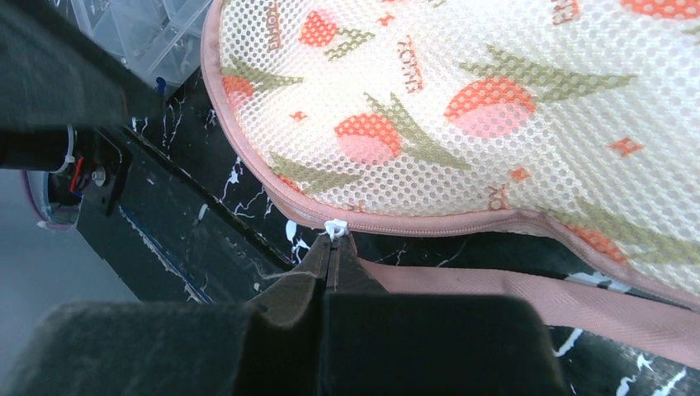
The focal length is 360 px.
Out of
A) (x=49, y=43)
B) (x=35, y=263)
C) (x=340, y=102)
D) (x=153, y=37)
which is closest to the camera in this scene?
(x=49, y=43)

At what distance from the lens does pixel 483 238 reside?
0.571 ft

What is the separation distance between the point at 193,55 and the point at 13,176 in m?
0.39

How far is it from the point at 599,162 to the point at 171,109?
0.30m

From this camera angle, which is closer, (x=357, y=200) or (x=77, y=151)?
(x=357, y=200)

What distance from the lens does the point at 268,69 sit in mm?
164

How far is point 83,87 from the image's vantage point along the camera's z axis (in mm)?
115

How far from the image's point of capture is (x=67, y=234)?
0.39m

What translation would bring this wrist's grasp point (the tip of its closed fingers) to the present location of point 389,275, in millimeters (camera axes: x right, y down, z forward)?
(28, 20, 34)

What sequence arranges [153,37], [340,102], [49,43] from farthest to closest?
[153,37]
[340,102]
[49,43]

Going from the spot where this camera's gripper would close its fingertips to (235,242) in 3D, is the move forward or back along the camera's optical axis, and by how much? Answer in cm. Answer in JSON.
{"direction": "forward", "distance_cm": 11.2}

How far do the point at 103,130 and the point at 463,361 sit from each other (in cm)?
41.5

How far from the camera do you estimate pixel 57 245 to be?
1.319 ft

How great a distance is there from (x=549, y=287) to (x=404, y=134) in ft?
0.30

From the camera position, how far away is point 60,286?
39.9cm

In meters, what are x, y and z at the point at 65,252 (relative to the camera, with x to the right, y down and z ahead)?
(-0.316, 0.056, 0.393)

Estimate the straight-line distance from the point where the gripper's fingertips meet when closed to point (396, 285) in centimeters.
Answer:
4.9

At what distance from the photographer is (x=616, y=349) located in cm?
14.7

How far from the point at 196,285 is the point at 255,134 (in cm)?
17.4

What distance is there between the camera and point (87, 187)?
14.19 inches

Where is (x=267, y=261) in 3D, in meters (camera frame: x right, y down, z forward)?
(-0.057, 0.041, 0.245)

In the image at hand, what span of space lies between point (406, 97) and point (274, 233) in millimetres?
137

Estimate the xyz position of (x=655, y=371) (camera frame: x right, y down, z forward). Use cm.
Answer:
(12.1, 6.7, 14.0)

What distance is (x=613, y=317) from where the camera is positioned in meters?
0.14

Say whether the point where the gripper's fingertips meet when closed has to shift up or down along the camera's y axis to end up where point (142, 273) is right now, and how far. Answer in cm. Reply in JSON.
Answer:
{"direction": "down", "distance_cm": 4.6}

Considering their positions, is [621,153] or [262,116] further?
[262,116]
